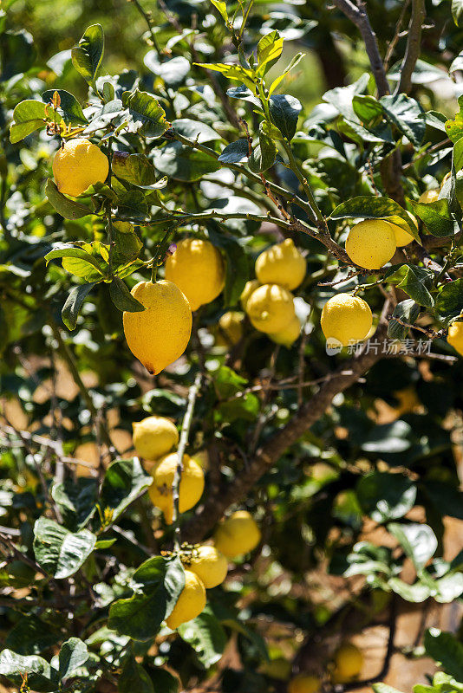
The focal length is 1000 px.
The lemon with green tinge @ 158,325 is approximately 0.07 m in width.
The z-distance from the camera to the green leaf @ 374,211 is 0.98 m.
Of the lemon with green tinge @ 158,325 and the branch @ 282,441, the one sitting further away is the branch.
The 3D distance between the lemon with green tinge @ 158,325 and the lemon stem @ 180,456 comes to 0.21 m.
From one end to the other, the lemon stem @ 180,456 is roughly 0.21 m.
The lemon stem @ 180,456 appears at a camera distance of 1.13 m.
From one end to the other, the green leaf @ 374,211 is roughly 0.07 m.
